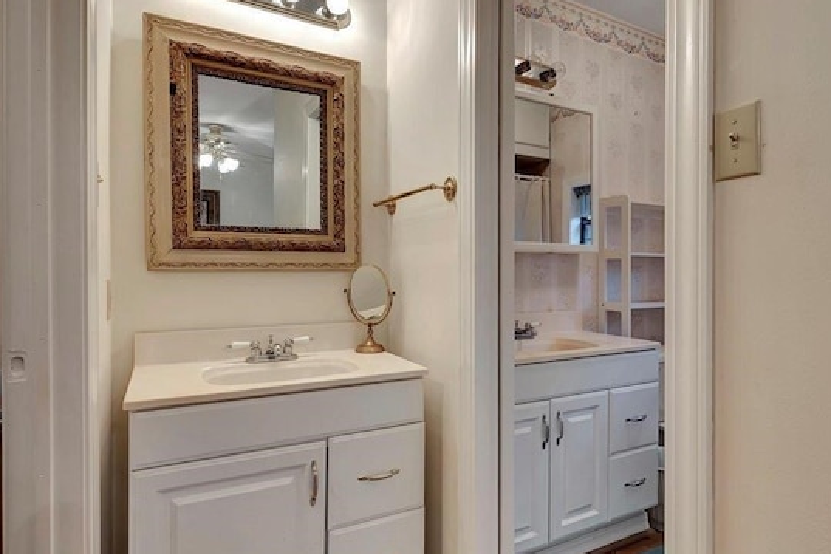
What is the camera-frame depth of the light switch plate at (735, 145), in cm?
74.9
